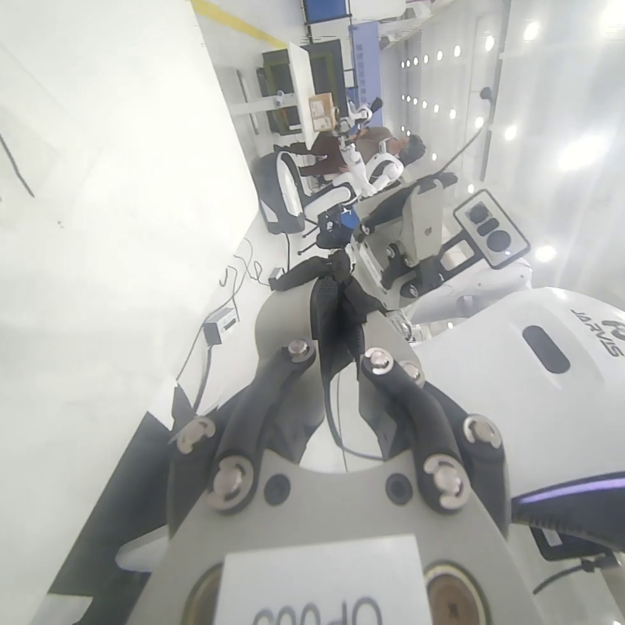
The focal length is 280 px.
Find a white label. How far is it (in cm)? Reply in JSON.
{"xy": [368, 582], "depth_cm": 4.7}
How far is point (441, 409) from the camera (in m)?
0.077
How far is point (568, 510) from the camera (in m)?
0.279
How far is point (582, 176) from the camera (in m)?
3.885
